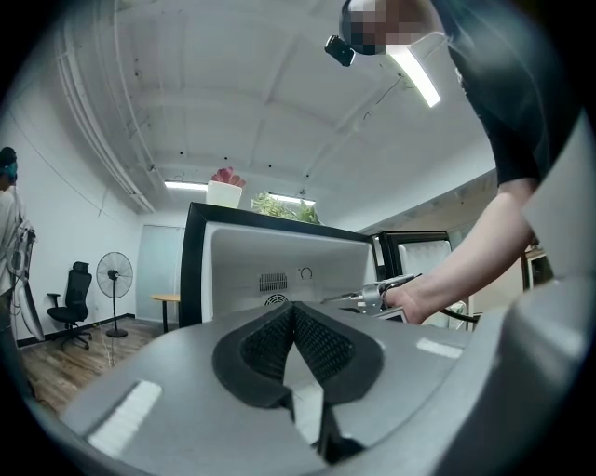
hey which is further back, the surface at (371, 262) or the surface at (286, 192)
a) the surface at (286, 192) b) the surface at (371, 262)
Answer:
a
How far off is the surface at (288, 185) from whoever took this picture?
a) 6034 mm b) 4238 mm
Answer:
b
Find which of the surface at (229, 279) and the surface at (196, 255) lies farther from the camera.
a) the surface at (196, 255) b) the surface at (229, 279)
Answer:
b
